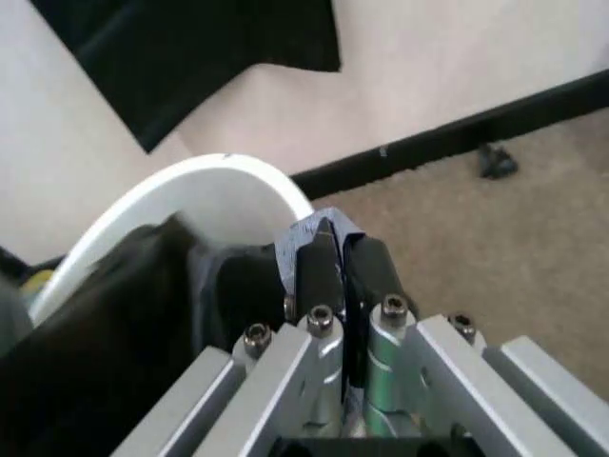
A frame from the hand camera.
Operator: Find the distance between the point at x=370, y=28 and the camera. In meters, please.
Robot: 0.389 m from the camera.
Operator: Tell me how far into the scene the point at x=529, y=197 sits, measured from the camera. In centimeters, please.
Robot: That's 44.2 cm.
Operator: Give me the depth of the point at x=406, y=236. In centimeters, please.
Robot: The depth is 47.8 cm.
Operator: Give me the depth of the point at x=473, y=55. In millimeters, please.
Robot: I'd estimate 413 mm.
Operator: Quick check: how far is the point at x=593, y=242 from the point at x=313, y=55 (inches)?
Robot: Roughly 15.4 in in a straight line.
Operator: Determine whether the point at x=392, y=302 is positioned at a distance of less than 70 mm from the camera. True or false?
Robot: false
